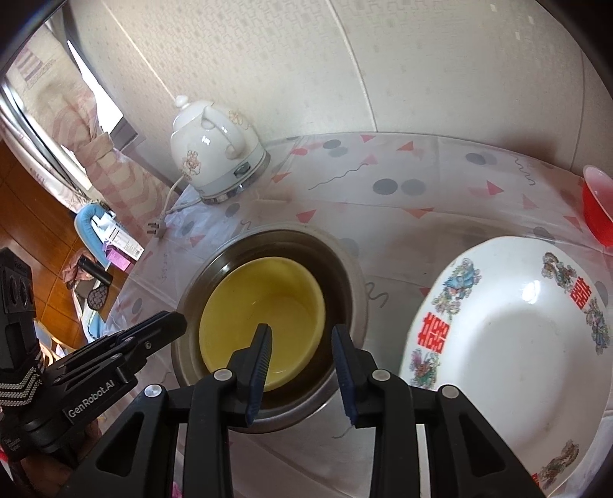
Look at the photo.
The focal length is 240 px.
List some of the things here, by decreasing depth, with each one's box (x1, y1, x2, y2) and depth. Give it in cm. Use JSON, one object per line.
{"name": "white power plug", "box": [147, 213, 167, 239], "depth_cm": 40.6}
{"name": "white electric kettle", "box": [170, 95, 270, 203], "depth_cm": 31.5}
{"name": "yellow bowl", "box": [199, 257, 325, 391], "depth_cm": 20.6}
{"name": "stainless steel bowl", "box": [171, 223, 367, 433], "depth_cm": 16.7}

